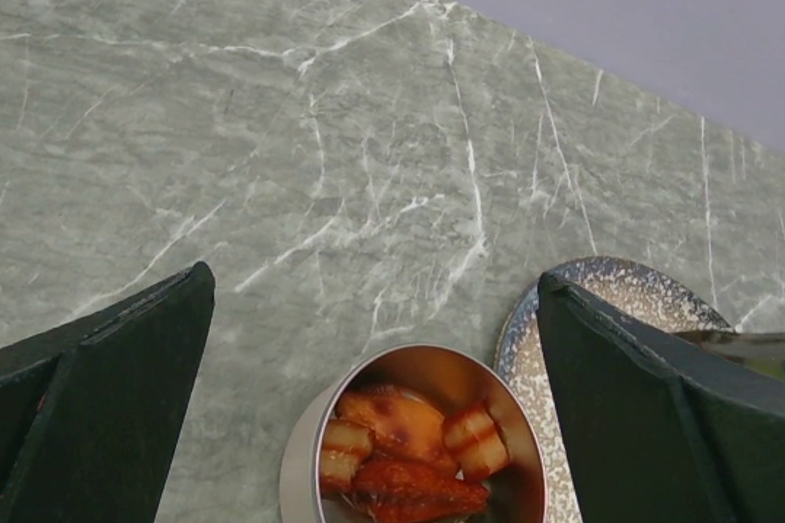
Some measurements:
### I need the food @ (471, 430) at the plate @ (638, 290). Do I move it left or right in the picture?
right

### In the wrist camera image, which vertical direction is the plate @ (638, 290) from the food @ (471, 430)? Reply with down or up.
up

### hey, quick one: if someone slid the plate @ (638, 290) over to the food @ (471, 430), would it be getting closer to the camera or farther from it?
closer

